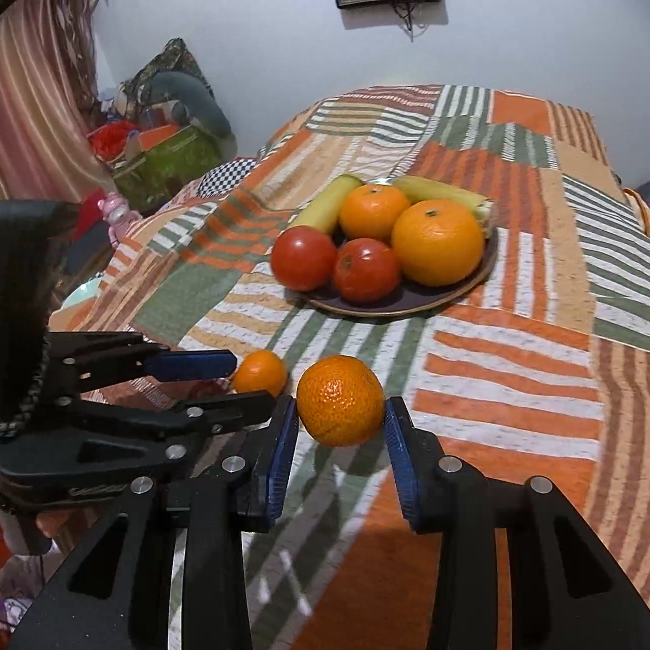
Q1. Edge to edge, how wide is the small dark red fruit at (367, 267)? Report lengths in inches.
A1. ~2 inches

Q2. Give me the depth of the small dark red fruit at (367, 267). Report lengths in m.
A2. ~0.20 meters

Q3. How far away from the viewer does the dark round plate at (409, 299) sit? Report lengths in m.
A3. ~0.22 meters

